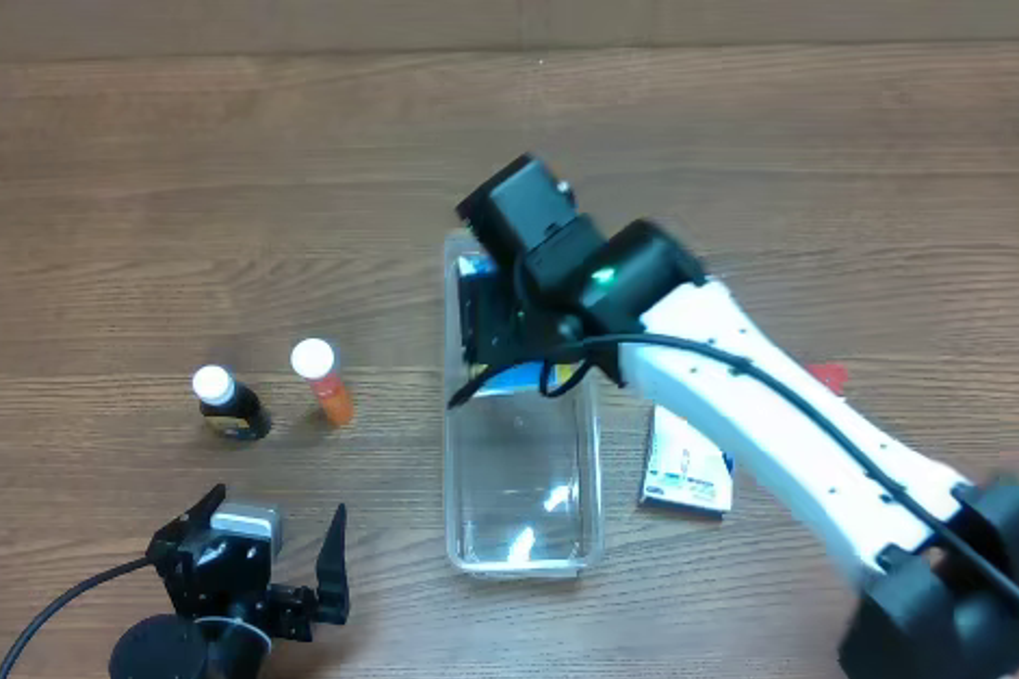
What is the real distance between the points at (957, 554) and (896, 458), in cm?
8.2
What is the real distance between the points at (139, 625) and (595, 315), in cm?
33.3
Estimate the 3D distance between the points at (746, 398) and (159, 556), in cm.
44.6
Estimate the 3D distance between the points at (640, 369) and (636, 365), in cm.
0.4
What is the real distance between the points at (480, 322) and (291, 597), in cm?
23.4
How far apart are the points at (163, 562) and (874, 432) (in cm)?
50.3
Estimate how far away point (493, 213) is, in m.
0.607
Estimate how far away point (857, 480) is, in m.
0.460
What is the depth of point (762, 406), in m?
0.489
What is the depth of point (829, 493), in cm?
46.2
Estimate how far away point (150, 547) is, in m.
0.706
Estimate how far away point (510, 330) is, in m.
0.713
